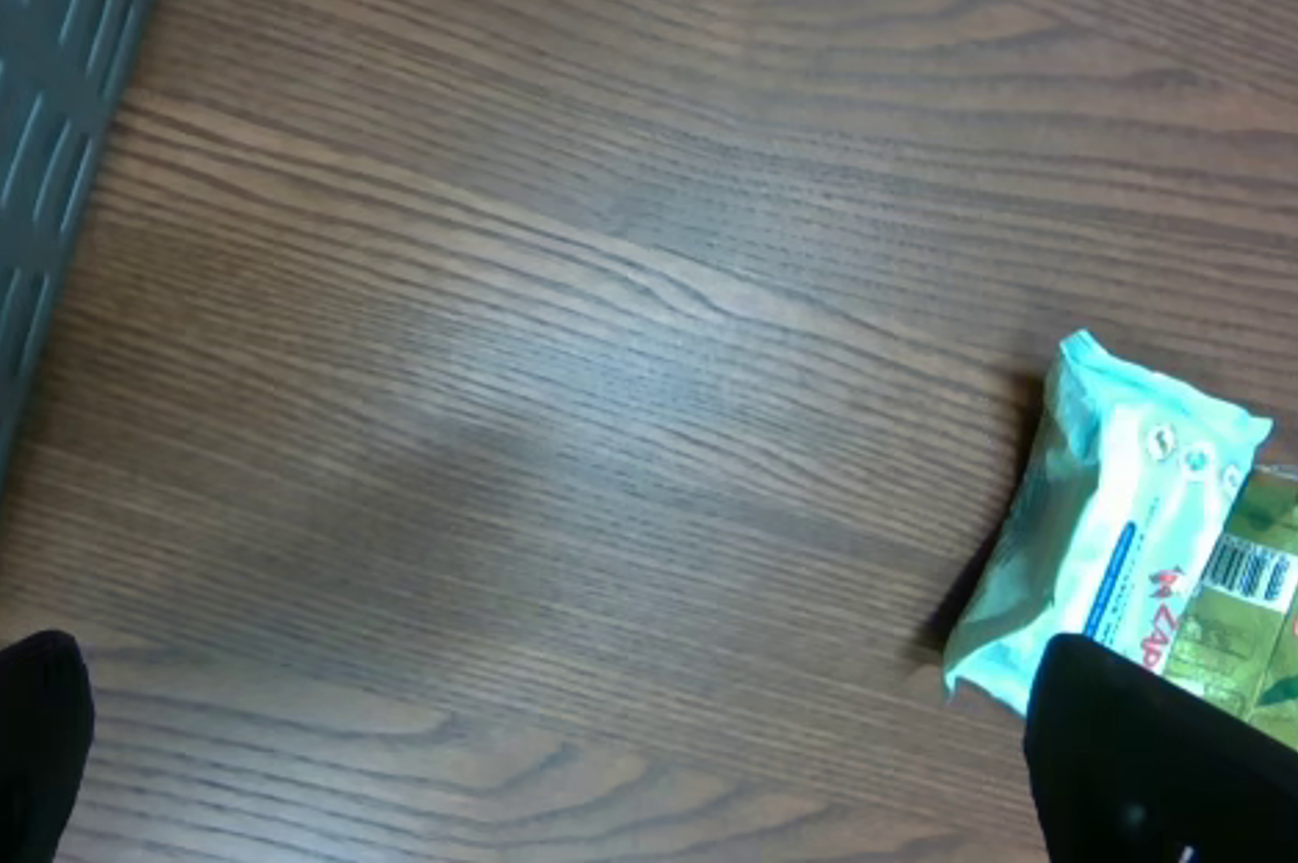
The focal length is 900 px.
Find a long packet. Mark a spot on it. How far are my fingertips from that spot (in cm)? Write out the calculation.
Where the fingertips would meet: at (535, 685), depth: about 9.5 cm
Long packet: at (1144, 446), depth: about 28.1 cm
Ahead = object depth - fingertip depth = 28.1 - 9.5 = 18.6 cm
Right of the fingertips: about 19.0 cm
Down from the fingertips: about -0.9 cm
Straight-line distance = sqrt(ahead^2 + right^2 + down^2) = sqrt(18.6^2 + 19.0^2 + (-0.9)^2) = 26.6 cm
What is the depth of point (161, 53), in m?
0.28
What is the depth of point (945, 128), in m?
0.31
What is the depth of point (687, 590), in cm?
29.6
